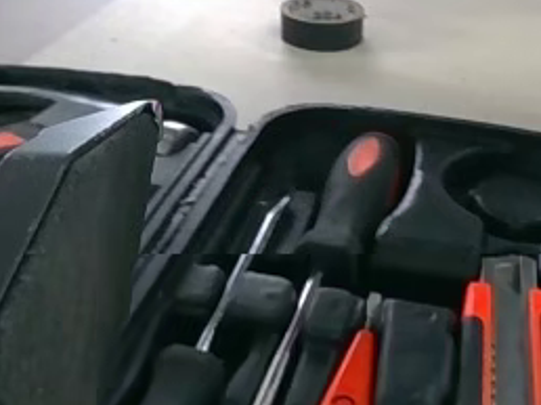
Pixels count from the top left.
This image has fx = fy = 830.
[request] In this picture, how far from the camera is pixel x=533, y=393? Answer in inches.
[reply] ~8.6 in
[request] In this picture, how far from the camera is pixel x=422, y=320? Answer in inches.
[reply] ~9.4 in
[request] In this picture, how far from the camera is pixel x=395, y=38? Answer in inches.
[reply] ~19.2 in
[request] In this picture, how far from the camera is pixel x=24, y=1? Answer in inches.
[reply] ~21.6 in
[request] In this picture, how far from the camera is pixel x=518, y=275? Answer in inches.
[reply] ~10.4 in
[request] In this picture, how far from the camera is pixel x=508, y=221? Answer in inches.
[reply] ~11.6 in
